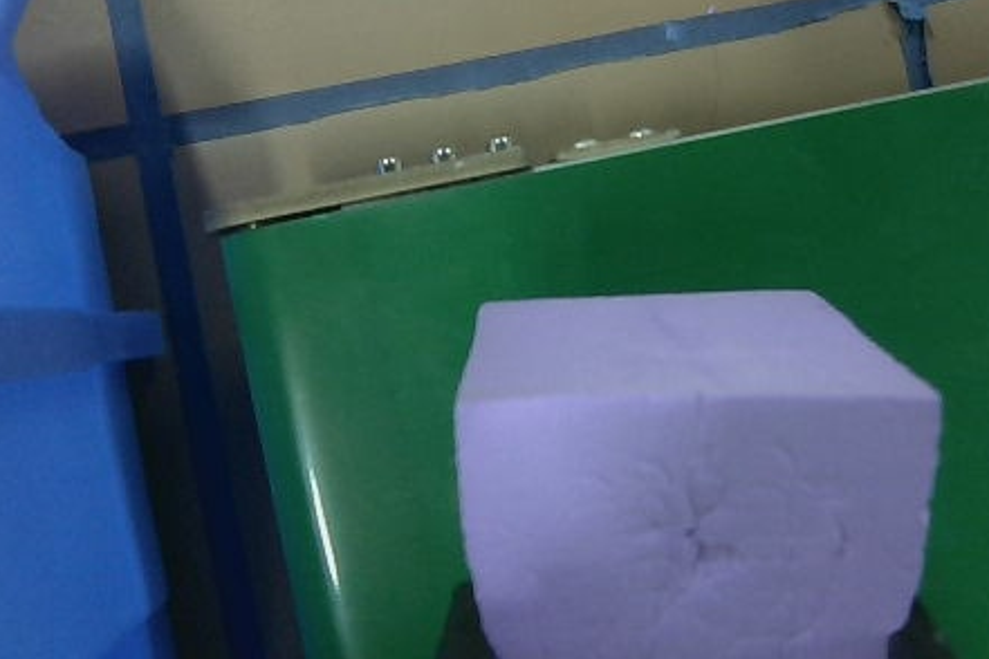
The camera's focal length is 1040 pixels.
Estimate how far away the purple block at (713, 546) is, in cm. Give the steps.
Actual size ~ 5.9 cm
Edge pixels: (467, 546), (922, 546)
Apparent size = 922 - 467 = 455 px
Distance = focal length * actual size / apparent size = 1040 * 5.9 / 455 = 13.5 cm
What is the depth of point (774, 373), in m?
0.137
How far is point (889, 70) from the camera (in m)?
0.333
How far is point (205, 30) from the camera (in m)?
0.320
